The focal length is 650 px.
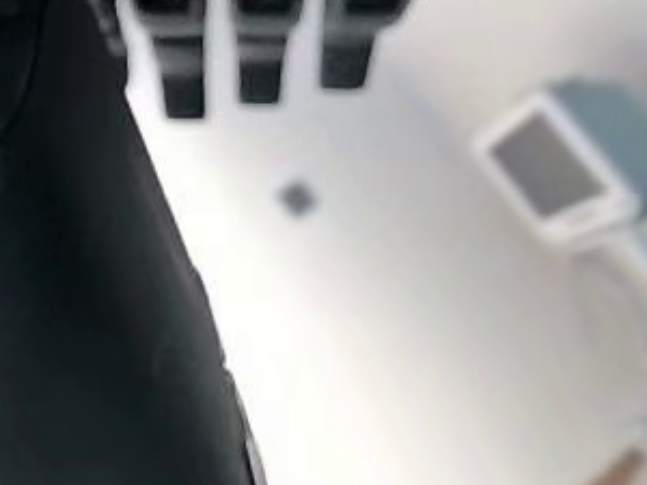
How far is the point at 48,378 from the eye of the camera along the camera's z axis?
0.246 ft

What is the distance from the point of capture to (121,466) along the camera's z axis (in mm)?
84

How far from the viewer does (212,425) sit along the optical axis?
0.293 ft

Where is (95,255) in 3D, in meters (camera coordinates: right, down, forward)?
(-0.026, 0.002, 0.071)

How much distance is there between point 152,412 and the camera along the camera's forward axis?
8.1cm

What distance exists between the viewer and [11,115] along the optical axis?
6.2cm

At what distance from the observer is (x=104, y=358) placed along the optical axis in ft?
0.248

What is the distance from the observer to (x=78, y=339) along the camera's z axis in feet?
0.240

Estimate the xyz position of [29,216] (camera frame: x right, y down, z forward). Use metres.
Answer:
(-0.031, -0.003, 0.065)

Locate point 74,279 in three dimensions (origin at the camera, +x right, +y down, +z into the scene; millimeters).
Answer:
(-28, 4, 70)

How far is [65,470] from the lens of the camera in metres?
0.083

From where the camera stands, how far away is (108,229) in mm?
72

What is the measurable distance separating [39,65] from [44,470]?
52mm
